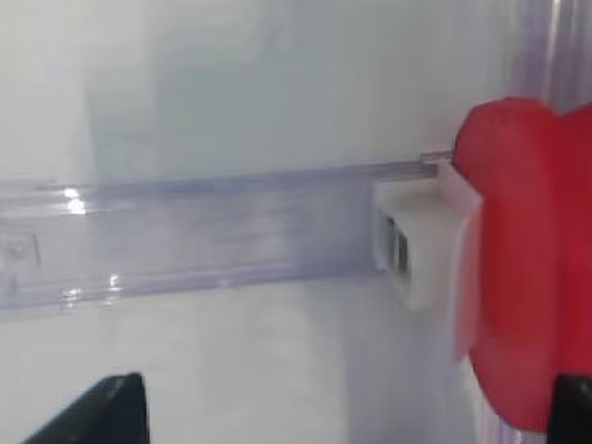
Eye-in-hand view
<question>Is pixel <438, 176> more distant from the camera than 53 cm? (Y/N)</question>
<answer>N</answer>
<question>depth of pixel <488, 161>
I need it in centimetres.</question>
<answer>18.2 cm</answer>
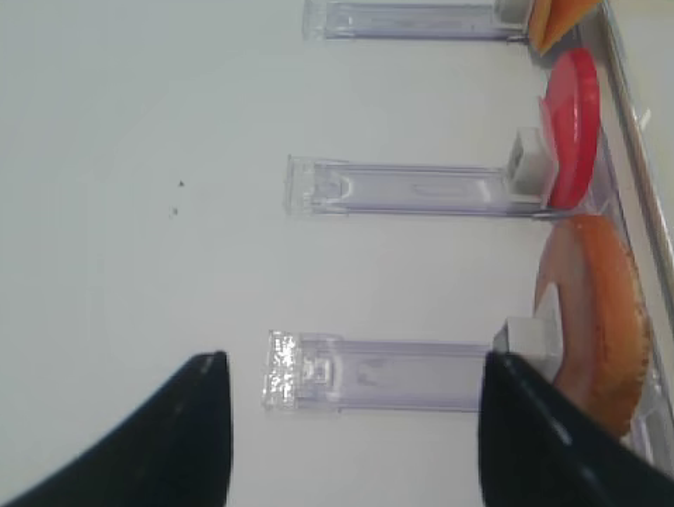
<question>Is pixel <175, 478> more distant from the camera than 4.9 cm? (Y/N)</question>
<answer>Y</answer>
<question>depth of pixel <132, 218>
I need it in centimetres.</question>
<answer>38.3 cm</answer>
